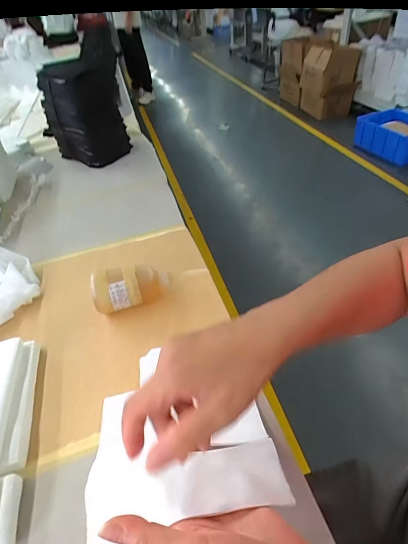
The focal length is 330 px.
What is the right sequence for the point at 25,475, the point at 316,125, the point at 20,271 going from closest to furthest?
the point at 25,475, the point at 20,271, the point at 316,125

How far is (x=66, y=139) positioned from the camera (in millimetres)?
862

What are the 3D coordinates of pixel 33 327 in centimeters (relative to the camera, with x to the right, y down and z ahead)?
(-26.4, 8.5, 50.7)

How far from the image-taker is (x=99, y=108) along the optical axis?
820 mm

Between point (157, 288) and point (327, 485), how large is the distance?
35.6cm

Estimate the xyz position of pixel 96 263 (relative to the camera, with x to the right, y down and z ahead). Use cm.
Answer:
(-19.1, -1.6, 58.5)

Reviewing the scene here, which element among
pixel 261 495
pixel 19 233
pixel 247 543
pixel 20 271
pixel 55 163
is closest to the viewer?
pixel 247 543

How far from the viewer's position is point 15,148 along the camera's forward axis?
35.37 inches

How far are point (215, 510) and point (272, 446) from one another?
3.25 inches

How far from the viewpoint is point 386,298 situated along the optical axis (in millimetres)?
331

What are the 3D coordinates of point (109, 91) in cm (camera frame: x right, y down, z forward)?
(-24.0, -45.6, 82.9)

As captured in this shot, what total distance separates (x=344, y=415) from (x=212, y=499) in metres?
0.860

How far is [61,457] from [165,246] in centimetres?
35.8

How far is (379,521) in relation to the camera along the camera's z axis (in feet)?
1.203

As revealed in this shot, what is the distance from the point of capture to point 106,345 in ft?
1.532

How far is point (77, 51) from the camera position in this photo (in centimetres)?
207.5

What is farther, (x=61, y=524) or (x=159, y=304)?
(x=159, y=304)

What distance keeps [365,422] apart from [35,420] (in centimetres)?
92.8

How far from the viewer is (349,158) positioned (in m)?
2.097

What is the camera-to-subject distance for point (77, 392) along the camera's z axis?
1.387 feet

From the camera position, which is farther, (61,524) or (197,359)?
(61,524)

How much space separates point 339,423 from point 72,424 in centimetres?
85.3

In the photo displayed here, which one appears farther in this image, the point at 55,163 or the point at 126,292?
the point at 55,163
